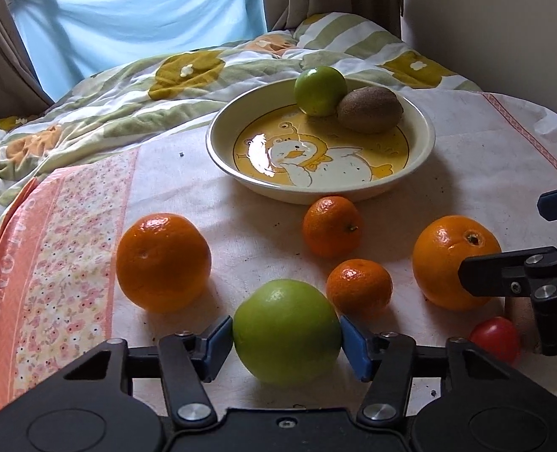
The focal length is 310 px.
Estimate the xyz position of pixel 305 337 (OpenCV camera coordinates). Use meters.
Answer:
(0.011, 0.045, 0.121)

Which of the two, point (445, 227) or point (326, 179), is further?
point (326, 179)

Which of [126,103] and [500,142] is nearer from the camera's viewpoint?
[500,142]

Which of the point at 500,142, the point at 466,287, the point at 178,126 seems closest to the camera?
the point at 466,287

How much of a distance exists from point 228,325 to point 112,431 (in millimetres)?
85

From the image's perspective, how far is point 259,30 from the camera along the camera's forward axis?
129.2cm

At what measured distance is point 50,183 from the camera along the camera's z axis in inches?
12.92

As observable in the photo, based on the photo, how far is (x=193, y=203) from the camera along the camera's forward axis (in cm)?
26.0

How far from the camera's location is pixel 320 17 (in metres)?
1.00

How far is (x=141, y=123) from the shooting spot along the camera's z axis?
2.420ft

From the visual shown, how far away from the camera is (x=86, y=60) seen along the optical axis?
45.99 inches

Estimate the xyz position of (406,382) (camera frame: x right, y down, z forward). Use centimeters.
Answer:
(3.3, 4.0, 6.9)

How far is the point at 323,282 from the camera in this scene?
0.640ft

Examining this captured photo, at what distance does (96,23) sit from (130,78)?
562 millimetres

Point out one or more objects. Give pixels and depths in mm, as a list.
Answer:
- kiwi (370, 109): 260 mm
- duck bowl (423, 127): 251 mm
- green apple (288, 331): 121 mm

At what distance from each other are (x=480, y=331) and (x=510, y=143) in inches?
10.07

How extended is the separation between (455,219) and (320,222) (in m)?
0.08

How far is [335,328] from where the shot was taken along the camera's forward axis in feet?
0.42
